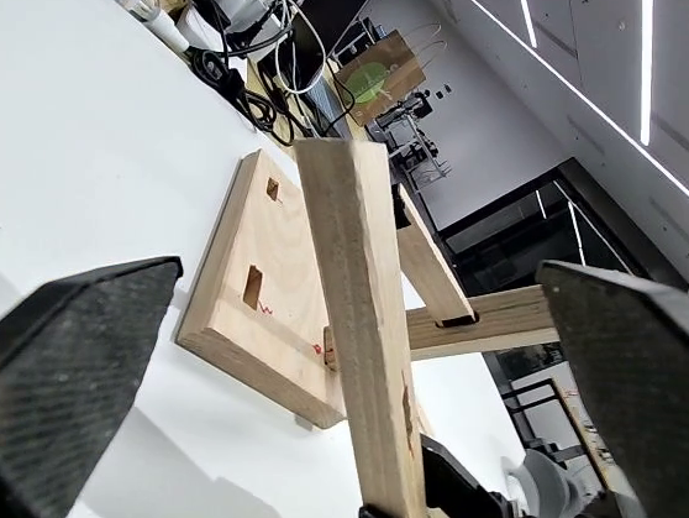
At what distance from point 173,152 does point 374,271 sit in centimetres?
25.7

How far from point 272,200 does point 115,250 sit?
156 mm

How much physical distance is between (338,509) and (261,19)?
542 mm

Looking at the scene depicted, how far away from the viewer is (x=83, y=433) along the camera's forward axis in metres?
0.057

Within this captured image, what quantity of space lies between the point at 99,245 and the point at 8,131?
0.232ft

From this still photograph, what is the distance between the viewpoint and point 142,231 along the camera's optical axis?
0.778 ft

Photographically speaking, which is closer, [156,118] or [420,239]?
[420,239]

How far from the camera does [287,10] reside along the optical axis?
1.691 feet

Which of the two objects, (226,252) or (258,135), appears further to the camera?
(258,135)

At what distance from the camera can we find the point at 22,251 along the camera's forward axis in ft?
0.569

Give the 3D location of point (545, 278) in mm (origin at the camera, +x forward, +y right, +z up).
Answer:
(82, 45, -4)

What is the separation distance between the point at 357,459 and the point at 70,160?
8.75 inches

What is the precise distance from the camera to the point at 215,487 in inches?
7.65

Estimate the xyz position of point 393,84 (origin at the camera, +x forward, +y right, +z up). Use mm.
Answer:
(1237, 163, 578)

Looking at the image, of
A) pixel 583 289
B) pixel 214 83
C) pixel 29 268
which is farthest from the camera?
pixel 214 83

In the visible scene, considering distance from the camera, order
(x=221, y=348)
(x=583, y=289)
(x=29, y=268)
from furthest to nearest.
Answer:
(x=221, y=348) > (x=29, y=268) > (x=583, y=289)

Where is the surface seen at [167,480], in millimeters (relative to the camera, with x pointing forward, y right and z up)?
(177, -81, -102)

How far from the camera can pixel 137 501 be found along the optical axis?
0.532 feet

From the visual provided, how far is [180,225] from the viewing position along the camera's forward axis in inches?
10.60

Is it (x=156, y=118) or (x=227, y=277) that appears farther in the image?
(x=156, y=118)

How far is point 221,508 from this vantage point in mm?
192

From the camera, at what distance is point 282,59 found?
2.293 feet

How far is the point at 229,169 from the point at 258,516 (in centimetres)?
28.3
